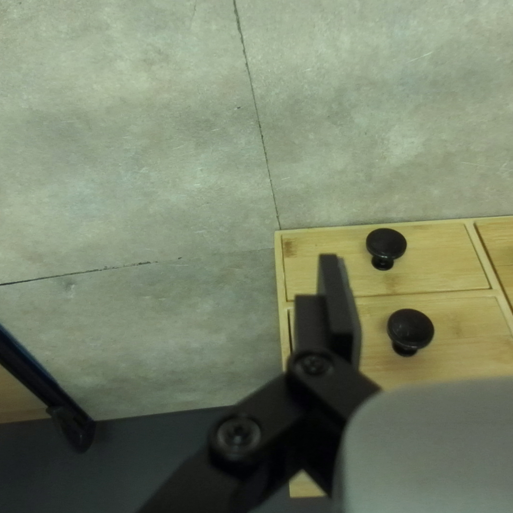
Question: Which vertical rule-of-thirds line is the round black knob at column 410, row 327 nearer to: left or right?
Answer: right

Question: Compared with the spot now at the image centre, does the round black knob slip out of the picture later or earlier when the camera turns left?
Answer: earlier

